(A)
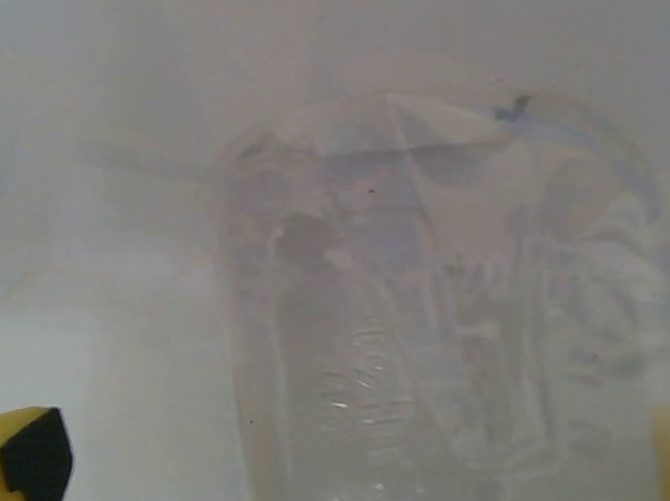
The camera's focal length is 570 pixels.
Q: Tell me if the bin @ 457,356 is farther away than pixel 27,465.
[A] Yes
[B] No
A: [A] Yes
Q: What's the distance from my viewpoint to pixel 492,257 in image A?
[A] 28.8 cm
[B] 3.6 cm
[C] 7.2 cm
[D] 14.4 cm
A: [D] 14.4 cm
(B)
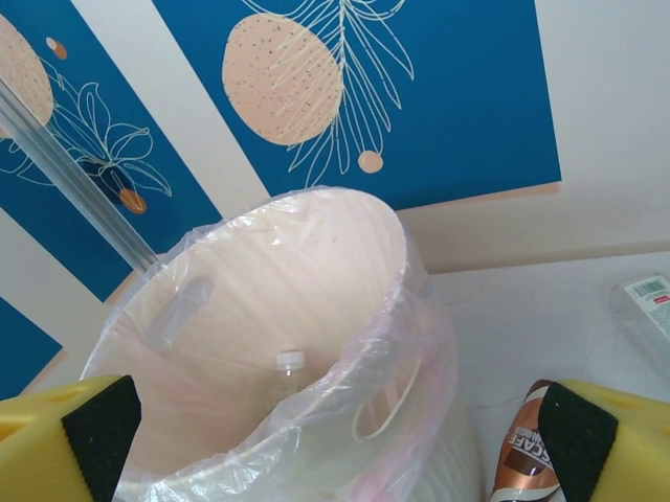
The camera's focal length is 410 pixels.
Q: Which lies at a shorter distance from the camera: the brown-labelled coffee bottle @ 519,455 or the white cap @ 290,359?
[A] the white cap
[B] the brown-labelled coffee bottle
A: [B] the brown-labelled coffee bottle
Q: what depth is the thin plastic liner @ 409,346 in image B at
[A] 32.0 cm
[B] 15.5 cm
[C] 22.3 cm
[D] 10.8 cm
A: [C] 22.3 cm
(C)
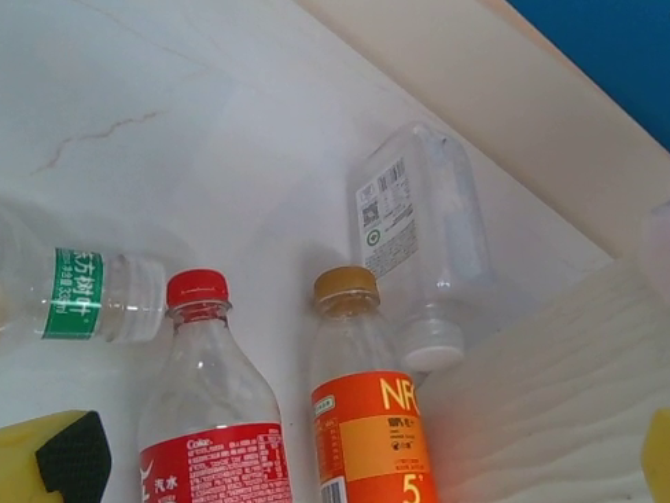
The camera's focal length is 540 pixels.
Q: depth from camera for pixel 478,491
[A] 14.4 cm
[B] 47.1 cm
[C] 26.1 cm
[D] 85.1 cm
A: [C] 26.1 cm
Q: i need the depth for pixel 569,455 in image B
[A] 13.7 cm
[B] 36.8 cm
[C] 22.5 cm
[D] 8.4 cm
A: [D] 8.4 cm
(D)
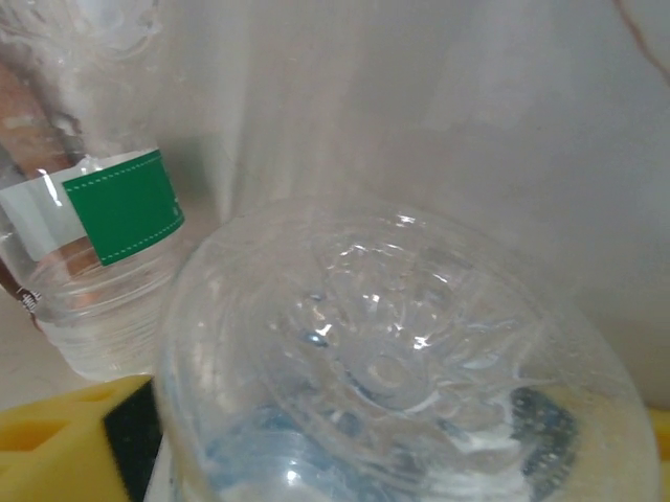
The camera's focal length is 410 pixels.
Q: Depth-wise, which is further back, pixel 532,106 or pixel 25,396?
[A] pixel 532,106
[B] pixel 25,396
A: [B] pixel 25,396
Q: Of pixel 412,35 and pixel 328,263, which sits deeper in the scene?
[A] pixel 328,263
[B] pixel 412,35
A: [A] pixel 328,263
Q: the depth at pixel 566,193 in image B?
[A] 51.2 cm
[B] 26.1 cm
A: [A] 51.2 cm
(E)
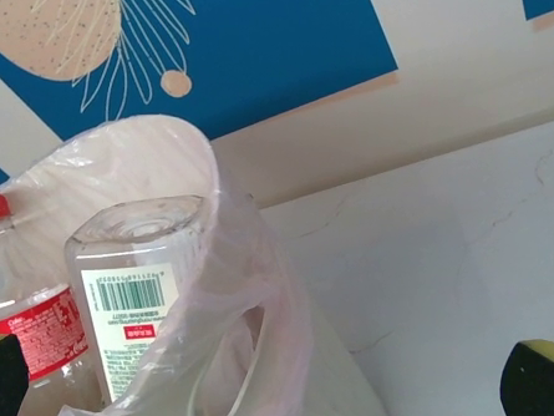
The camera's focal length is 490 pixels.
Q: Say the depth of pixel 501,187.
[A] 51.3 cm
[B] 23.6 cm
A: [A] 51.3 cm
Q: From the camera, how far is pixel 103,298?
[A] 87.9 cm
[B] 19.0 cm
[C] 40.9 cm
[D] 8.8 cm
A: [B] 19.0 cm
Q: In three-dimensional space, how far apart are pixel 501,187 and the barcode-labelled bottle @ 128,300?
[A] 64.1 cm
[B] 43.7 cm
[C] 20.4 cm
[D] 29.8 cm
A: [B] 43.7 cm
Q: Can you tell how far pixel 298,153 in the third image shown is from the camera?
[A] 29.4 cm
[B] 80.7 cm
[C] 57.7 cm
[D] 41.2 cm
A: [D] 41.2 cm
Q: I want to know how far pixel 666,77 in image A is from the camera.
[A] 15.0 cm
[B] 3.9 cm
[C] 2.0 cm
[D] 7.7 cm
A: [A] 15.0 cm
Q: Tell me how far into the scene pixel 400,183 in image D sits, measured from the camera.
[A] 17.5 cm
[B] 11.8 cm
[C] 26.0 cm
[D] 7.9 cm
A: [D] 7.9 cm
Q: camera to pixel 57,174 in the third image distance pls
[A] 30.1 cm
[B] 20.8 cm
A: [A] 30.1 cm
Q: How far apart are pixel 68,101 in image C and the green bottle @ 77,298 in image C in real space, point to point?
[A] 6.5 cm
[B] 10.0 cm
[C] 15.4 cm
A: [C] 15.4 cm
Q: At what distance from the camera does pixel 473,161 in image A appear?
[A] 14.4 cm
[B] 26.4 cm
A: [A] 14.4 cm
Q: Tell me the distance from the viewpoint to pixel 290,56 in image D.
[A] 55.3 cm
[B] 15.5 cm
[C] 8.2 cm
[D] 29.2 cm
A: [C] 8.2 cm
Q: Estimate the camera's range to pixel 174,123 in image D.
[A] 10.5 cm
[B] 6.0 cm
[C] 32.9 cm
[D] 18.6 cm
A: [A] 10.5 cm
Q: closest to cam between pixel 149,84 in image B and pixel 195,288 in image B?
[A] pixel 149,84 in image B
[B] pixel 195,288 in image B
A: [B] pixel 195,288 in image B
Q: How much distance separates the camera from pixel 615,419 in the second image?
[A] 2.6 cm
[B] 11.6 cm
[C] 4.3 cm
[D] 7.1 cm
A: [D] 7.1 cm
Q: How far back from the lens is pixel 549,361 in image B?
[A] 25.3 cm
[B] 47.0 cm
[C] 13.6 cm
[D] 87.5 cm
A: [B] 47.0 cm
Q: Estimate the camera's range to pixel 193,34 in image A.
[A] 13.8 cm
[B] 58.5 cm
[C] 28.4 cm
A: [A] 13.8 cm
